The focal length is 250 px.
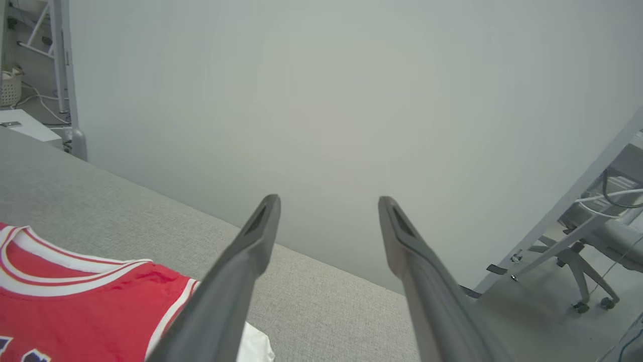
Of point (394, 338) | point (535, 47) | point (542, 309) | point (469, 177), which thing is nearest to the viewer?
point (394, 338)

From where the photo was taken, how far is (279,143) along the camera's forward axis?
0.56 m

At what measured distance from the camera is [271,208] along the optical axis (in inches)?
3.82

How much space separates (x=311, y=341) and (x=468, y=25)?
0.52 m

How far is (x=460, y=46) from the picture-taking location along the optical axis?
0.40 m

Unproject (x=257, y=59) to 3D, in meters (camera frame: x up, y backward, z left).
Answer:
(0.245, -0.490, 0.126)

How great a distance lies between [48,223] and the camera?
0.30 metres

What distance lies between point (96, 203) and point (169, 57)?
0.35m

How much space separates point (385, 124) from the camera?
48.7cm

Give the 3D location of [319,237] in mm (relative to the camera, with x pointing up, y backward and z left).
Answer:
(-147, -642, 1)

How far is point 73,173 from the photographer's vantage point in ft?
1.28

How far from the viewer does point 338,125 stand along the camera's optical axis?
20.03 inches

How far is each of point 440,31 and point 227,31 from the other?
15.58 inches

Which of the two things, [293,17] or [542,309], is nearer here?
[293,17]

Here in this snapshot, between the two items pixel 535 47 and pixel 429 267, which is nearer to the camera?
pixel 429 267

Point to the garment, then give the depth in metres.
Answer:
[75, 302], 0.235 metres

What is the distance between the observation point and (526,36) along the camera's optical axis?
37.7 cm

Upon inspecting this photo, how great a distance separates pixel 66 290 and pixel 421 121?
558mm
